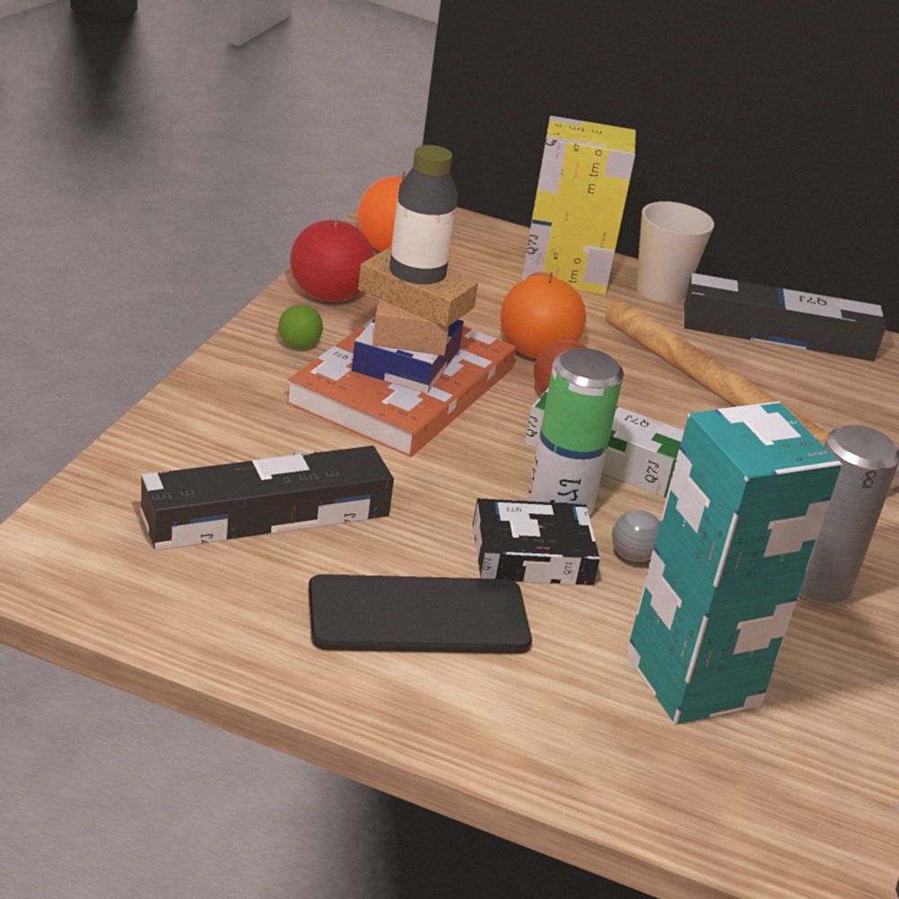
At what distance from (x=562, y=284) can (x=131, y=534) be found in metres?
0.47

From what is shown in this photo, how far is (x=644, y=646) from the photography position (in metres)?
1.04

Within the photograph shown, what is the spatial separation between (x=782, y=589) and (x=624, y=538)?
18.3cm

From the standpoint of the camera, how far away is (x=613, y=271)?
1560mm

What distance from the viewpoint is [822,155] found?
162.0 cm

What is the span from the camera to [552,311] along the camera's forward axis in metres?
1.35

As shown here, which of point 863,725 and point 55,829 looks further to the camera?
point 55,829

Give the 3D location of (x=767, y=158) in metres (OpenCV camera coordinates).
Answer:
(0.344, -0.315, 1.643)

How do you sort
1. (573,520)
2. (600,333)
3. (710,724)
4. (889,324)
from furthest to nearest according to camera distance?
(889,324)
(600,333)
(573,520)
(710,724)

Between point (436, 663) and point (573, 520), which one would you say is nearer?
point (436, 663)

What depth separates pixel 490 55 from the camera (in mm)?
1699

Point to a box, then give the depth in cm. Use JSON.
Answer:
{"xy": [419, 297], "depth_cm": 124.8}

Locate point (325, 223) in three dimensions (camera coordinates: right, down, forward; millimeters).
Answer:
(-114, -209, 1405)

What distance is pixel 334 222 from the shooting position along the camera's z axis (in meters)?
1.40

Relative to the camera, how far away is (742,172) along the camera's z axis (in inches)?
65.38

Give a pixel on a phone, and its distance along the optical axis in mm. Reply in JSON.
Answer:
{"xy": [417, 614], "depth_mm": 1064}

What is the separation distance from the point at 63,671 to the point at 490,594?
1058 mm

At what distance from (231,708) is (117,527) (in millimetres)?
198

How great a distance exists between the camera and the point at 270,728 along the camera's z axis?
983mm
